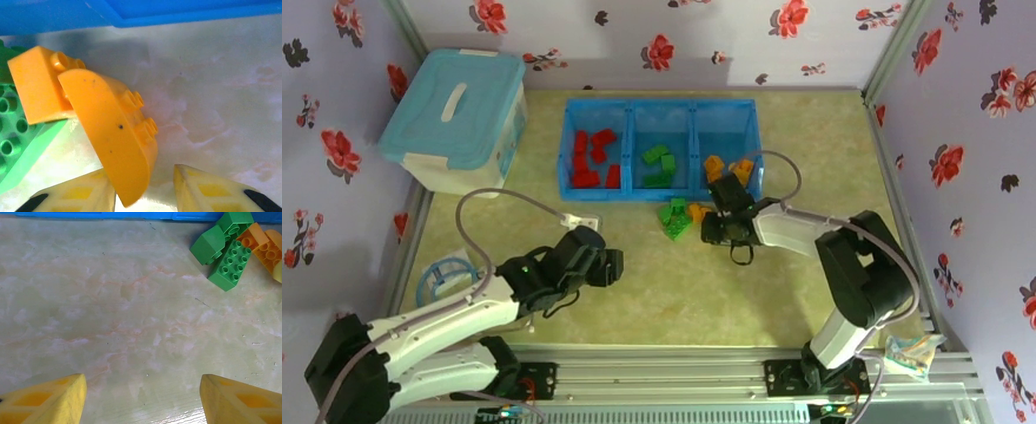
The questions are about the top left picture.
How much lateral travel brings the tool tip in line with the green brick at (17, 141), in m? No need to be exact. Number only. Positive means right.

-0.07

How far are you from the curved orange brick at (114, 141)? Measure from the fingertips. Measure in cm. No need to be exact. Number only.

3

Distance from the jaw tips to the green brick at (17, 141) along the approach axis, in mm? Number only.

7

